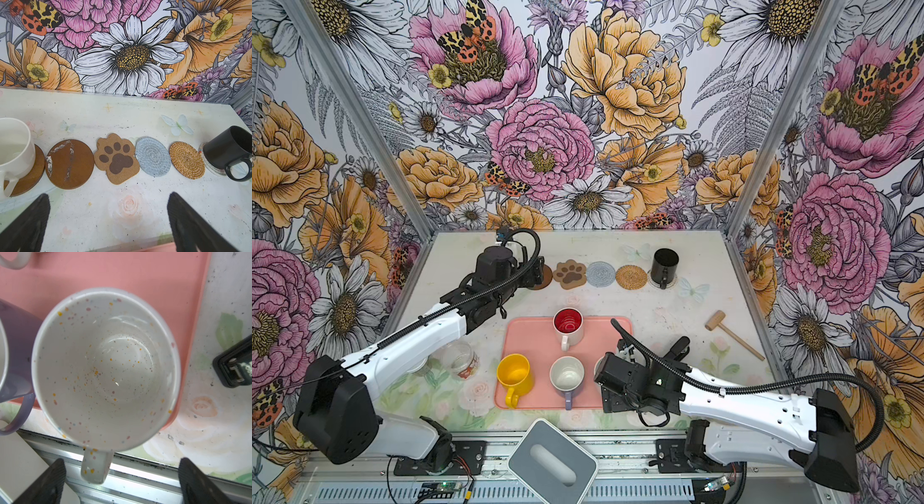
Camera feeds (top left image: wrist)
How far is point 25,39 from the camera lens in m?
0.322

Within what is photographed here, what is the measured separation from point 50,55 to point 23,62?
0.080 m

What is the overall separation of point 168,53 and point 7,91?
1.620 feet

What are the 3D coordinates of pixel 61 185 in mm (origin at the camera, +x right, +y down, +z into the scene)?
(-136, 116, 285)

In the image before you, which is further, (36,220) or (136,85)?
(136,85)

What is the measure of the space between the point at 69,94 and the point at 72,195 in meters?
0.288

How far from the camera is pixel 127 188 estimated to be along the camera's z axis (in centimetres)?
33.9

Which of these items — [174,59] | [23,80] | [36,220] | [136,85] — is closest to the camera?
[36,220]

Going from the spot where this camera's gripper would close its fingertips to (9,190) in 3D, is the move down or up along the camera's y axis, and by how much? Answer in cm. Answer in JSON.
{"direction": "down", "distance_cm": 4.9}

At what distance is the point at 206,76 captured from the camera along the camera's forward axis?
56.6cm

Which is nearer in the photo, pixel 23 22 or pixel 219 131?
pixel 23 22

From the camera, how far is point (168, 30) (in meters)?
0.394

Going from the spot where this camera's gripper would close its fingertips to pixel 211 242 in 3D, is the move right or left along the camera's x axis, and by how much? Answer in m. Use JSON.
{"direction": "right", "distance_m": 0.047}

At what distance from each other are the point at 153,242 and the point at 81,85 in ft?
1.439

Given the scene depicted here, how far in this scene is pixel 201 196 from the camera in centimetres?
39.2

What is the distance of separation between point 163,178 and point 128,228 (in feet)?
0.480

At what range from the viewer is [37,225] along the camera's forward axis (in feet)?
0.254

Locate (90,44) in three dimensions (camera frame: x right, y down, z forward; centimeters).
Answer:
(-9.9, -20.7, 37.2)

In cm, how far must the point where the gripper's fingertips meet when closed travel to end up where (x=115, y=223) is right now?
24.1

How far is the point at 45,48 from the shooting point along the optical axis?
1.152 feet

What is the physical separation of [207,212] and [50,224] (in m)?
0.353

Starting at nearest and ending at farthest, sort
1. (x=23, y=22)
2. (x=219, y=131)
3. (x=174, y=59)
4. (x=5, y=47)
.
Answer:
(x=23, y=22) < (x=5, y=47) < (x=174, y=59) < (x=219, y=131)

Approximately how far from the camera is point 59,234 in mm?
252

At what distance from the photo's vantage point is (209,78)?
58.2 centimetres

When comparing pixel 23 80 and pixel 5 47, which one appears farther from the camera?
pixel 23 80

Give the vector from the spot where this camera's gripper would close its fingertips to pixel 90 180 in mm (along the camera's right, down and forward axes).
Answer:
(-71, 69, 225)

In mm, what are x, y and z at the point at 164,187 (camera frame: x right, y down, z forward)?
(94, 142, 373)
